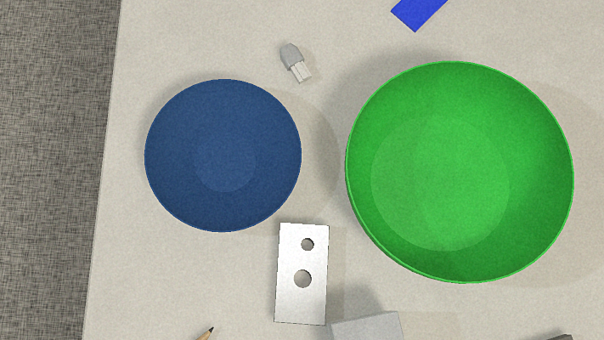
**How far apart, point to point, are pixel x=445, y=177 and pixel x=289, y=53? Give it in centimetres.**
15.9 cm

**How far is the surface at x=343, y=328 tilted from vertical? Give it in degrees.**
90°

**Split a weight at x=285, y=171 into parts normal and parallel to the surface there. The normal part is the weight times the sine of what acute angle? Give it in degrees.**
48°

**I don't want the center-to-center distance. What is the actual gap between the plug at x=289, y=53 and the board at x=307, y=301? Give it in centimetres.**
11.6 cm

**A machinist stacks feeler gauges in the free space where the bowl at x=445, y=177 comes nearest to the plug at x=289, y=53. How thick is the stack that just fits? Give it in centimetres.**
6.1 cm

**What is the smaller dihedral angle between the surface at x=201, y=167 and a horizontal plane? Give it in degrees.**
0°

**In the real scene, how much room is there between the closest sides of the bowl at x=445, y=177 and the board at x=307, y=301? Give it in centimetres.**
2.6 cm

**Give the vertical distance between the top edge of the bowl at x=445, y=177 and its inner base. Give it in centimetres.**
5.3 cm

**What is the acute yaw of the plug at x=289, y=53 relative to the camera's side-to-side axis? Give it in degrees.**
60°

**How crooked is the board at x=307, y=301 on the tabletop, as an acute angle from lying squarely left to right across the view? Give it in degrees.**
87°

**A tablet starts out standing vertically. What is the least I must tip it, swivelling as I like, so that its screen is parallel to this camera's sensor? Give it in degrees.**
78°

